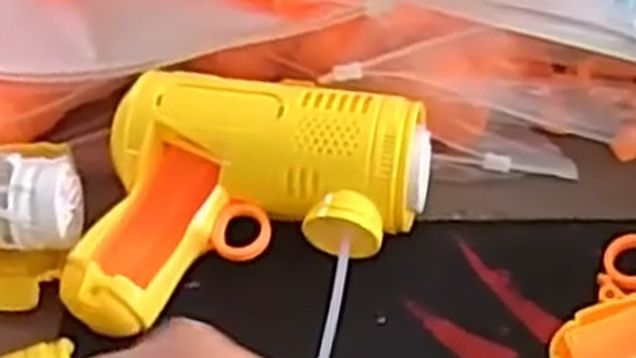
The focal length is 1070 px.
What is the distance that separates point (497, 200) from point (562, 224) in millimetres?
31

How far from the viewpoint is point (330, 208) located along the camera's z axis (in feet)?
1.443

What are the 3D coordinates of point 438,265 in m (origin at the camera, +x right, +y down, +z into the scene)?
(0.051, 0.037, 0.455)

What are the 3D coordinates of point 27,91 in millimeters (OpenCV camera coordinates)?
(-127, -39, 483)

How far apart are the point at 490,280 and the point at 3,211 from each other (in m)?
0.201

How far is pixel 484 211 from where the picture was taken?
472 mm

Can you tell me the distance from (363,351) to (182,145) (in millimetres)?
114

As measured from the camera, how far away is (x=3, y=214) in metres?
0.444

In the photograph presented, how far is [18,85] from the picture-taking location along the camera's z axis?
0.484 m

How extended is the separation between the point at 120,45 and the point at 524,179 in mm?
191

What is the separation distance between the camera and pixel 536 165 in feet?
1.590

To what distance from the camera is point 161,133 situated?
452mm

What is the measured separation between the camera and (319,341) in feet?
1.398

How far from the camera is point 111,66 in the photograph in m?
0.488

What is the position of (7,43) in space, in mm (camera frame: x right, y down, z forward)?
(-136, -60, 485)

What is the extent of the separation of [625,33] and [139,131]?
20.8cm

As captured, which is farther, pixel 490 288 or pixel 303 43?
pixel 303 43

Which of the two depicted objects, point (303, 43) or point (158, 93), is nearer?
point (158, 93)

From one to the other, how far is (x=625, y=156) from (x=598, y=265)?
0.071 m

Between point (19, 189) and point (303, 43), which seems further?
point (303, 43)

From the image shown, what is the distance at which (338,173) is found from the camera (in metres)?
0.436
